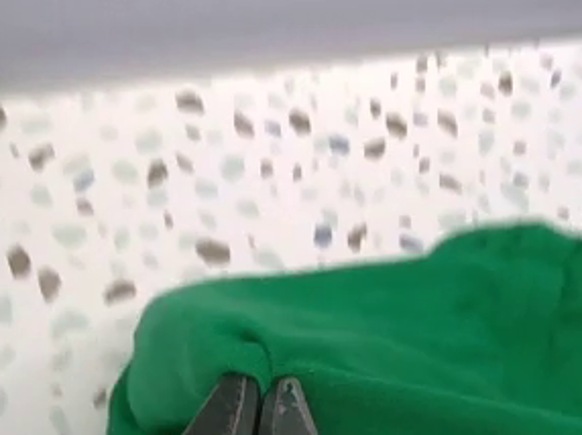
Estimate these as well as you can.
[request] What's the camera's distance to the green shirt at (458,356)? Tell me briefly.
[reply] Close to 44 cm.
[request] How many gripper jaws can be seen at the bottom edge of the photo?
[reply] Two
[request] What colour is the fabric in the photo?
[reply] Green
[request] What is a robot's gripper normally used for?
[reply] It is used for grasping and holding objects.
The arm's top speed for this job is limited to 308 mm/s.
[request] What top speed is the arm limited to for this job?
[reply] 308 mm/s
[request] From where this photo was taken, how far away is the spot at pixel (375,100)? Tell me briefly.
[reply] 59 cm.
